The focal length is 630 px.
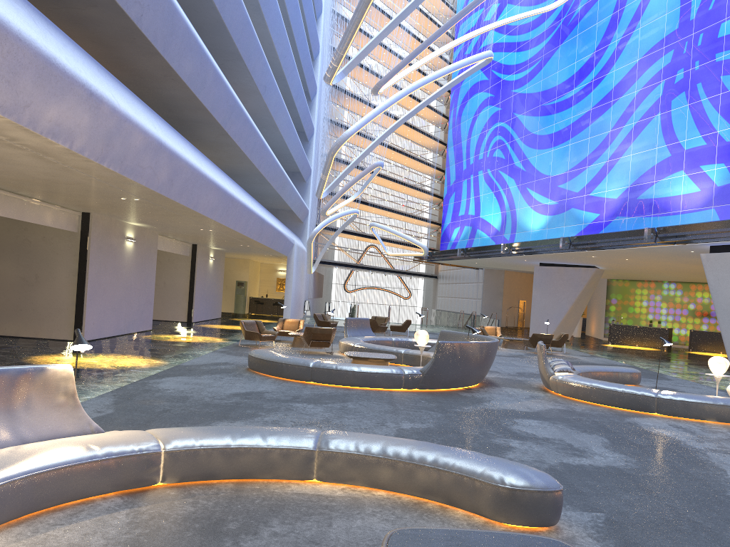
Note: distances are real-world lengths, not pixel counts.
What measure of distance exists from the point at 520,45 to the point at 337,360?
993 inches

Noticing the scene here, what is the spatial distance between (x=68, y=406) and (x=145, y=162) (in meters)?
6.49

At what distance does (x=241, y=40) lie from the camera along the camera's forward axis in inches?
711

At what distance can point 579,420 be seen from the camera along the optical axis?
1007 centimetres

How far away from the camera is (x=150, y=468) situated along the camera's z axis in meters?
5.28

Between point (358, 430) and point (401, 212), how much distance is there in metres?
47.9

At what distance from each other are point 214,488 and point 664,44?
82.1 feet

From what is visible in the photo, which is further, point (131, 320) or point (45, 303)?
point (131, 320)

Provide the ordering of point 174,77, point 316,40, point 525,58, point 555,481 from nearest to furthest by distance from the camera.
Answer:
point 555,481 → point 174,77 → point 525,58 → point 316,40

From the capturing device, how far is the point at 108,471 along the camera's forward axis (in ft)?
16.5

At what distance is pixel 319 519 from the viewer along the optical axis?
16.2ft

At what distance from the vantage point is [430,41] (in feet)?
72.4

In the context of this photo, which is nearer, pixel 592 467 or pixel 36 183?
pixel 592 467

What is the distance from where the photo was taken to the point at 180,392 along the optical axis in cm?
1015

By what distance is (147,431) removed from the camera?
18.8 ft

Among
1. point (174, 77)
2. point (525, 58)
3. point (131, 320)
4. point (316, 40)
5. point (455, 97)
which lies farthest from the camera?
point (455, 97)

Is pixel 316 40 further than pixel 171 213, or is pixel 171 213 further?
pixel 316 40

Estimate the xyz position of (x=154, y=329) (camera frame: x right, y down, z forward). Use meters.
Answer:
(-7.53, 1.23, 22.59)

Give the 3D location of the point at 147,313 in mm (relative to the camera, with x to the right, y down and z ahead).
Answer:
(-7435, 640, 21640)

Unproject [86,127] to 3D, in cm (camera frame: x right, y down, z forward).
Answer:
(-379, -229, 860)

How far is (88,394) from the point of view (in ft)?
31.1

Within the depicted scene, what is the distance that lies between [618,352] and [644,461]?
20887 mm

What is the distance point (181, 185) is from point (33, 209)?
4006 mm
